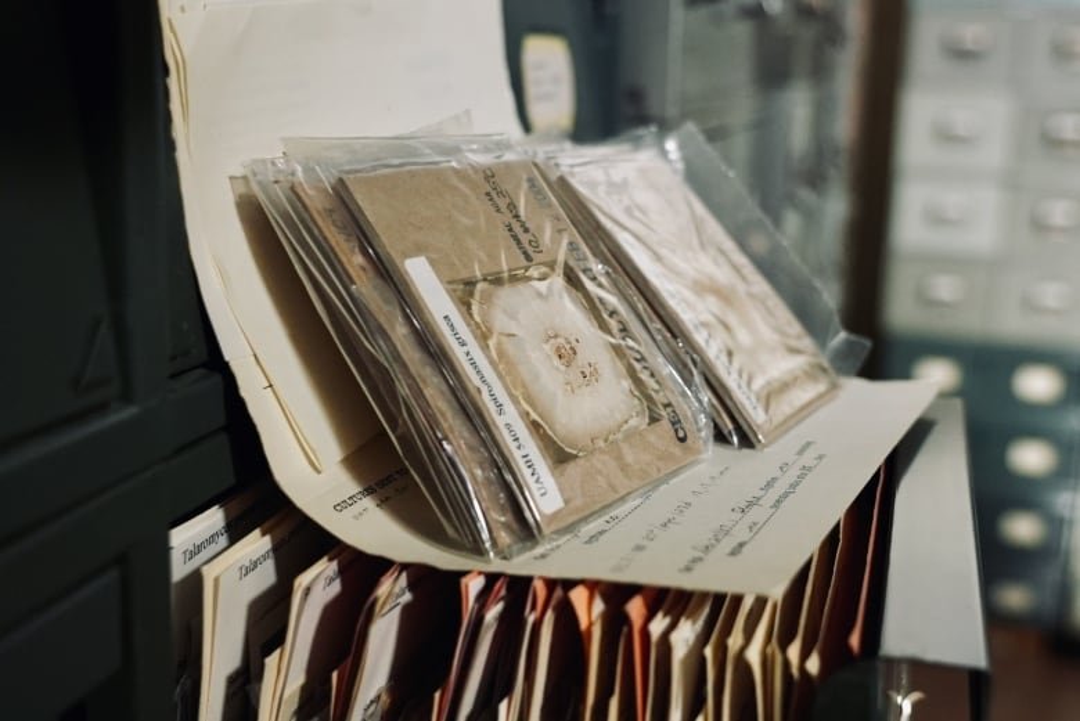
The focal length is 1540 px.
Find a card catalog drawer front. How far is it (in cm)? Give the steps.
Pixel: (957, 130)
Edge pixels: (902, 130), (1014, 130)
Span in the image = 1014 - 902 = 112 px
True span ~ 15.0 cm
Distance from the camera = focal length * true span / span in the image = 1540 * 15.0 / 112 = 206.2 cm
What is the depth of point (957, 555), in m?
0.810
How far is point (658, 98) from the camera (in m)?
1.448
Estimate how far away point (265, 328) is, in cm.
87.1
